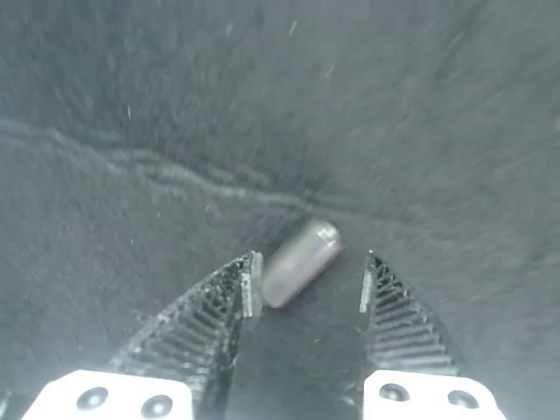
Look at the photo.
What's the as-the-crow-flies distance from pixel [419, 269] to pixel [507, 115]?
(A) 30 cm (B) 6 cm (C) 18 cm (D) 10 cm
B
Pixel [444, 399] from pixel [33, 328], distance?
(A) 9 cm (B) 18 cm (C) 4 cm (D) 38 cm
B
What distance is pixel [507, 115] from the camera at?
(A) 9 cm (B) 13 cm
B
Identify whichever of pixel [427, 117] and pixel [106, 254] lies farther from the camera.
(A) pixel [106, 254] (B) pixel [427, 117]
A
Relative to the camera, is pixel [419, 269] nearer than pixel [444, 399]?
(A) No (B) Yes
A
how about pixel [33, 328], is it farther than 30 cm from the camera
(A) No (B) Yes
A
